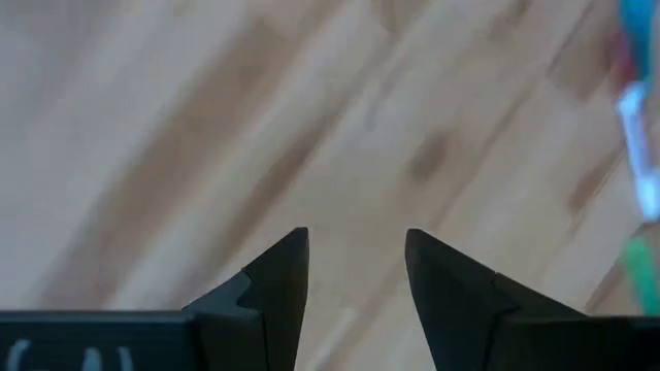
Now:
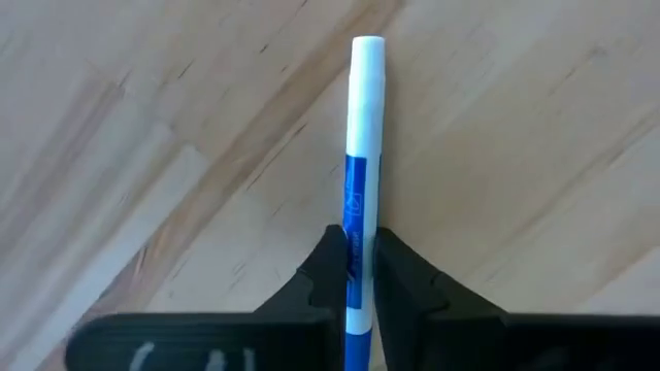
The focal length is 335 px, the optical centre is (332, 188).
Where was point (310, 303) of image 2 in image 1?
on the gripper
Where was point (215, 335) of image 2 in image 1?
on the gripper
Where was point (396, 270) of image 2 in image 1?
on the gripper
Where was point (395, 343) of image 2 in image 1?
on the gripper
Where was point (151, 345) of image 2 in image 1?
on the gripper
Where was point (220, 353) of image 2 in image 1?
on the gripper
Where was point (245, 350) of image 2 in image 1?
on the gripper
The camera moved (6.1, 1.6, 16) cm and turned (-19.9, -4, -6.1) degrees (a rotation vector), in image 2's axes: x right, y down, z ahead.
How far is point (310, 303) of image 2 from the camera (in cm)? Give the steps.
Same point in image 1: it moves with the camera, so can't triangulate
Depth ≈ 6.0 cm
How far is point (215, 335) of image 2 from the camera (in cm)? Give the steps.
Same point in image 1: it moves with the camera, so can't triangulate
Depth ≈ 3.5 cm
